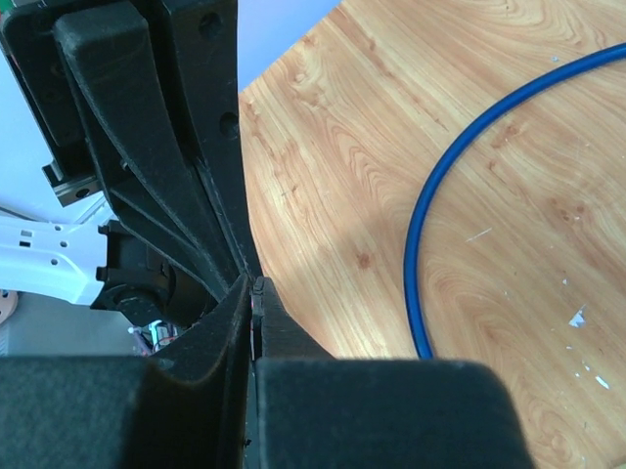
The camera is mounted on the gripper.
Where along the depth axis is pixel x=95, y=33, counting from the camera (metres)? Roughly 0.098 m.
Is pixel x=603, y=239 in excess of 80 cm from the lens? no
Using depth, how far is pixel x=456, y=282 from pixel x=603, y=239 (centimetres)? Roughly 10.6 cm in a straight line.
